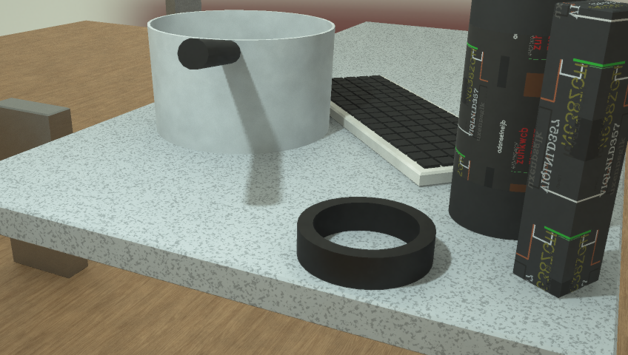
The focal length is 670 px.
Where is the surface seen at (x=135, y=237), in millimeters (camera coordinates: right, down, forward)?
(-133, 45, 498)

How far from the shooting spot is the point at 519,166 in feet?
1.60

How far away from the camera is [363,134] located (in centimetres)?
70.7

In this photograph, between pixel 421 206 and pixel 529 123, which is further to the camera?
pixel 421 206

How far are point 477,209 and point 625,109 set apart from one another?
0.468 feet

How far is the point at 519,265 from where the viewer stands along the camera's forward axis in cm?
45.4

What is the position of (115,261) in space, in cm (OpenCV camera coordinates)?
(-15.1, 6.4, 50.9)

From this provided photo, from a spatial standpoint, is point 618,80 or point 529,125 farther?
point 529,125

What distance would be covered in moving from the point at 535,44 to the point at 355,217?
0.18m

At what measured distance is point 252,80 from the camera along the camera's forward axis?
642 mm

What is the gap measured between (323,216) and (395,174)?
5.99 inches

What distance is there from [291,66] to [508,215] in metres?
0.26

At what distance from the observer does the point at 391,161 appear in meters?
0.65

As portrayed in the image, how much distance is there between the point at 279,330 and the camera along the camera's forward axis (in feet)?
5.82

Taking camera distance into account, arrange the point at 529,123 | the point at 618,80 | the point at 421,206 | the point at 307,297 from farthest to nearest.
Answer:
the point at 421,206
the point at 529,123
the point at 307,297
the point at 618,80

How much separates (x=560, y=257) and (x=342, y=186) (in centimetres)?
22.3

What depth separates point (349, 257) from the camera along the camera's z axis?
0.43m

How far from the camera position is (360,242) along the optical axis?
0.50 m

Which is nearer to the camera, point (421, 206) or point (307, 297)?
point (307, 297)

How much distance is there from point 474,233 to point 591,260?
0.10m

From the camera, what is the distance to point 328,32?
0.68m

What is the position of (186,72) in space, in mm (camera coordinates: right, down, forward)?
(-124, -102, 649)

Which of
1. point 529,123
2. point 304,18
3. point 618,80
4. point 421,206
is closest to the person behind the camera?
point 618,80
